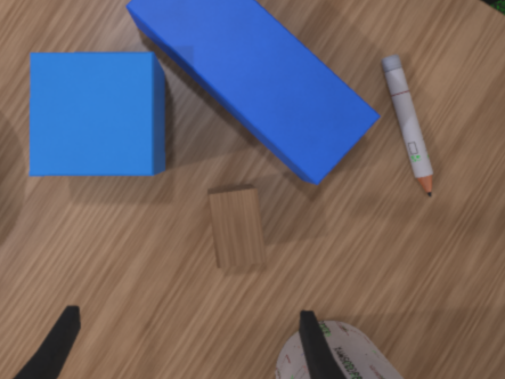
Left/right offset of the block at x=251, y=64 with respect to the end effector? right 27 mm
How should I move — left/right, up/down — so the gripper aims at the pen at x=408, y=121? right 126 mm, then up 41 mm
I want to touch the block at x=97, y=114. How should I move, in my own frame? left 51 mm, then up 56 mm, then forward 83 mm
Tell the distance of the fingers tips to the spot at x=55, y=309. 159 mm
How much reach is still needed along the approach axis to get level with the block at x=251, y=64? 112 mm
